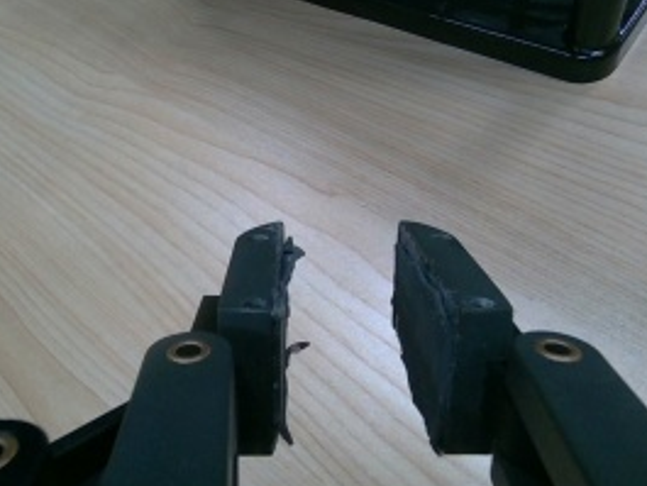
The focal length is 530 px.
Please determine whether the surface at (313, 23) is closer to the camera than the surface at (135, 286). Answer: no
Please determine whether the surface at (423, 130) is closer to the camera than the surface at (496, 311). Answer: no
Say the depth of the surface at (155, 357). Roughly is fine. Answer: around 70 millimetres
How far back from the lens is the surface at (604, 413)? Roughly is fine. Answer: around 61 millimetres
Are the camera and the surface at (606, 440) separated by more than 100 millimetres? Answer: no
